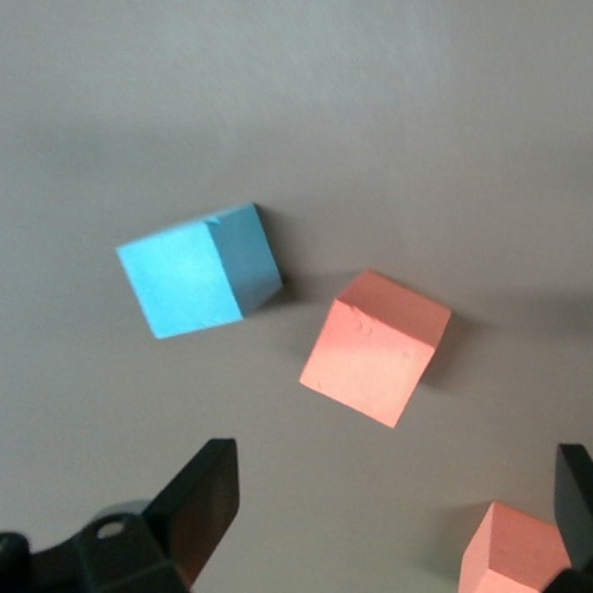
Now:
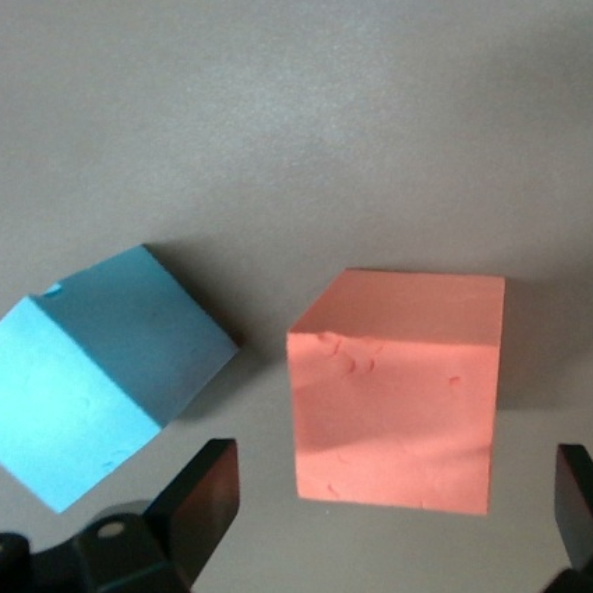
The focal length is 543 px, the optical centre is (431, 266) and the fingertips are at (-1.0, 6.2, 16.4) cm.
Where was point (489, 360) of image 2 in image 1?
[427, 353]
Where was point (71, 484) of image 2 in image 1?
[173, 327]
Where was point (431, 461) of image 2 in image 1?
[377, 391]
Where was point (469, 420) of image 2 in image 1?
[405, 379]
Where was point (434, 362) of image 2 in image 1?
[401, 342]
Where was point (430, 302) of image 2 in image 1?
[408, 309]
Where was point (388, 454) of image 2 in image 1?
[357, 378]
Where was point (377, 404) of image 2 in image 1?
[364, 351]
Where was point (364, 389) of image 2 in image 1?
[361, 342]
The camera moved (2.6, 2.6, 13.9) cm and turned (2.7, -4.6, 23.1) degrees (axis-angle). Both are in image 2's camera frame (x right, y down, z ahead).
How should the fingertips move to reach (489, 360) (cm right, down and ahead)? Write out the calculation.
In image 1: (427, 353)
Lens distortion: small
Without the rotation = (427, 353) rotated by (-2.7, 4.6, -23.1) degrees = (510, 365)
Parallax in x = 510 − 489 = 21 px
Pixels from centre = 510 − 431 = 79 px
Depth = (focal length × move right − pixels from centre × move ahead) / parallax = (543 × 2.6 − 79 × 13.9) / 21 = (1411.8 − 1098.1) / 21 = 313.7 / 21 = 14.9 cm
Right of the camera = (x − centre x) × depth / focal length = (489 − 431) × 14.9 / 543 = 1.6 cm
Down from the camera = (y − centre y) × depth / focal length = (360 − 266) × 14.9 / 543 = 2.6 cm
Offset = (right, down, depth) − fingertips = (1.6, 2.6, 14.9) − (-1.0, 6.2, 16.4) = (2.6, -3.6, -1.5) cm
Would closing now pinch that exact spot? no
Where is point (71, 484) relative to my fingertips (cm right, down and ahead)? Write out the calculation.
In image 1: (173, 327)
Lens distortion: small
Without the rotation = (173, 327) rotated by (-2.7, 4.6, -23.1) degrees = (269, 436)
Parallax in x = 269 − 71 = 198 px
Pixels from centre = 269 − 431 = -162 px
Depth = (focal length × move right − pixels from centre × move ahead) / parallax = (543 × 2.6 − (-162) × 13.9) / 198 = (1411.8 − (-2251.8)) / 198 = 3663.6 / 198 = 18.5 cm
Right of the camera ≈ -12.4 cm
Down from the camera ≈ 7.5 cm
Offset = (right, down, depth) − fingertips = (-12.4, 7.5, 18.5) − (-1.0, 6.2, 16.4) = (-11.4, 1.3, 2.1) cm
Would closing now pinch that exact spot? no
